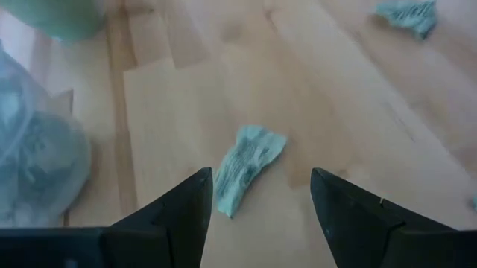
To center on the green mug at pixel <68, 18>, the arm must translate left.
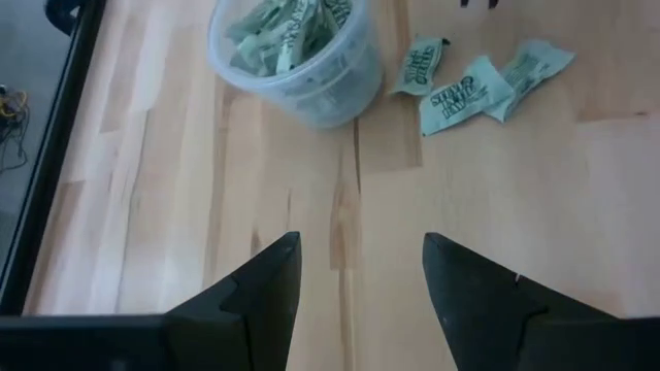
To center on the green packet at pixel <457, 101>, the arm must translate right.
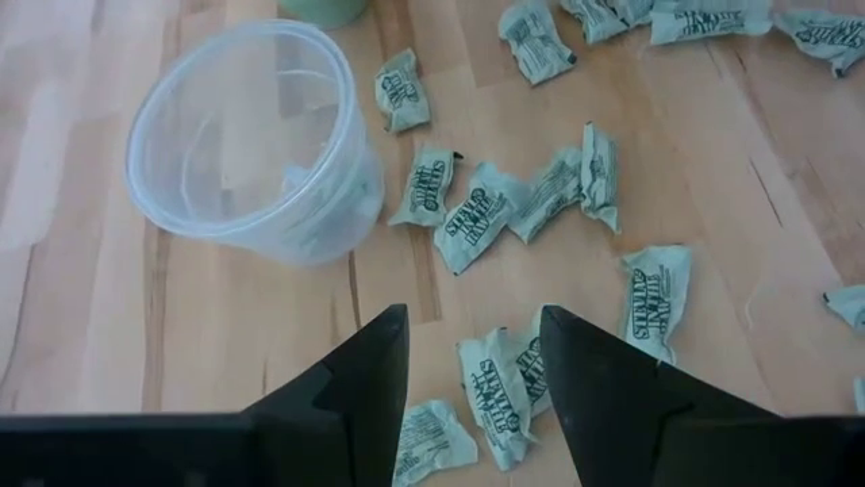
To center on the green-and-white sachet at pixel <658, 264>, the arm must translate right.
